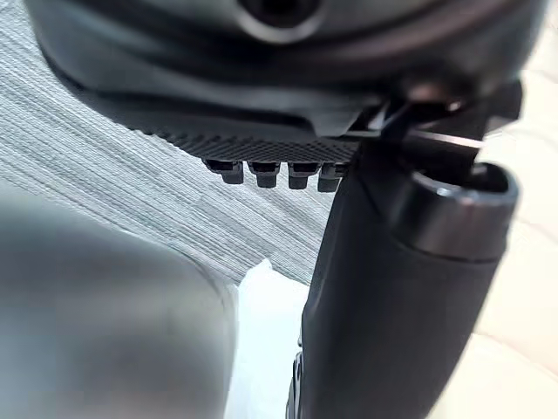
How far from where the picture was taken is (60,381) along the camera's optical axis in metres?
0.083

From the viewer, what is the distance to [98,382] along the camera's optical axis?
93 millimetres

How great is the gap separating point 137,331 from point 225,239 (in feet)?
1.656

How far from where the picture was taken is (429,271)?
46mm

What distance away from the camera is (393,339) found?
52 millimetres

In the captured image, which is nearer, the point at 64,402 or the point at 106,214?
the point at 64,402

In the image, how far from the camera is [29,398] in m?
0.073

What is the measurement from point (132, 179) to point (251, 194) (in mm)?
264

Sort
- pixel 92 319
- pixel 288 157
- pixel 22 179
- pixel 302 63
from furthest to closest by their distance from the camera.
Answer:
pixel 22 179 → pixel 92 319 → pixel 288 157 → pixel 302 63

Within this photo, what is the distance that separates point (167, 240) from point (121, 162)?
0.192m

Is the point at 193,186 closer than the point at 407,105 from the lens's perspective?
No

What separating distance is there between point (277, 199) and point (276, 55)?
64.7cm

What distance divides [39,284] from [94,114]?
0.556m

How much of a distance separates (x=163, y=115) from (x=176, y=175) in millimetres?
602

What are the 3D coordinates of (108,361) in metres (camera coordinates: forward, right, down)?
(0.101, -0.071, 0.054)

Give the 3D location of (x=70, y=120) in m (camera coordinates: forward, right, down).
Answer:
(0.531, -0.452, -0.213)

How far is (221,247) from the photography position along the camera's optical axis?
2.024ft

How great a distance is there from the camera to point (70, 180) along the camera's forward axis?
0.518 meters

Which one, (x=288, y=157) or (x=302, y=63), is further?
(x=288, y=157)

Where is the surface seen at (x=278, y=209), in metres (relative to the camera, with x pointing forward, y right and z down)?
(0.685, -0.030, -0.038)

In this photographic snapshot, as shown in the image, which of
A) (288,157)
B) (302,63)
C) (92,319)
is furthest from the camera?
(92,319)

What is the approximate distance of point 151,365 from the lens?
0.120 metres

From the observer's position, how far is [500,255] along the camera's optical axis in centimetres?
4.7
